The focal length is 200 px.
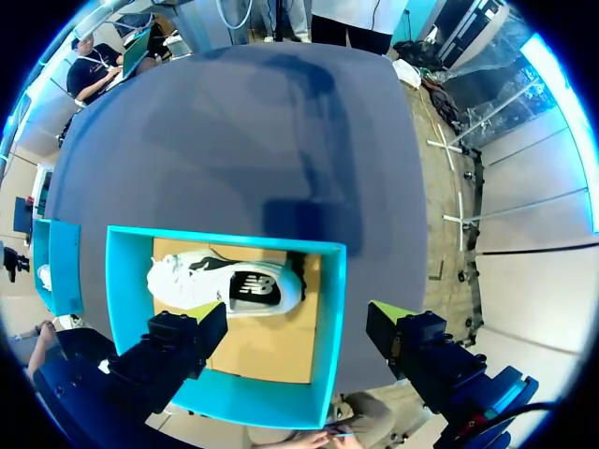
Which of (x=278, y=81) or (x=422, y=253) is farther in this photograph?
(x=278, y=81)

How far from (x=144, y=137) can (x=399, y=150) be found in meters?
0.662

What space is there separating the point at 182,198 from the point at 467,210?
186.2 centimetres

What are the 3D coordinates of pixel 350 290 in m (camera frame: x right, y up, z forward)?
(0.099, -0.117, 0.354)

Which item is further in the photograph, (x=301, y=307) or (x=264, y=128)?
(x=264, y=128)

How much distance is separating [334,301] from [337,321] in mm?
27

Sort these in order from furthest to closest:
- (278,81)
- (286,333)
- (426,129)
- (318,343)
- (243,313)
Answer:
(426,129) > (278,81) > (286,333) > (318,343) > (243,313)

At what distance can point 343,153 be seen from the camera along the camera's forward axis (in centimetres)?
38.4

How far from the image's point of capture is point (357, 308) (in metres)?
0.350

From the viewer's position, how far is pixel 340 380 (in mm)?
331

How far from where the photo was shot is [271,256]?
352 millimetres

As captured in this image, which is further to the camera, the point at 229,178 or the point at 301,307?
the point at 229,178

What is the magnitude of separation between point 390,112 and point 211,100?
45.9cm

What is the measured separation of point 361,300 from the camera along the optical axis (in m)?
0.352

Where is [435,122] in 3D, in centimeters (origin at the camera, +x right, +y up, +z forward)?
(124.5, 96.6, 127.5)

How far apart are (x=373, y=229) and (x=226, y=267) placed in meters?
0.274

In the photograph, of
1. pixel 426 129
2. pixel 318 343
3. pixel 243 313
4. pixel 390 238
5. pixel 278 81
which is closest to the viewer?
pixel 243 313

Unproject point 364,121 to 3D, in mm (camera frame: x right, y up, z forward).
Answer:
(156, 252, 396)

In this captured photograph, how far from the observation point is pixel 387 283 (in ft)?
1.171

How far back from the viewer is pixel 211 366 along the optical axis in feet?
1.052

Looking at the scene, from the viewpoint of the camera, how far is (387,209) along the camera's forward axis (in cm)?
37.3

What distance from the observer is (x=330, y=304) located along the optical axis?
247 millimetres

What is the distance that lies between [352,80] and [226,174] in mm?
414
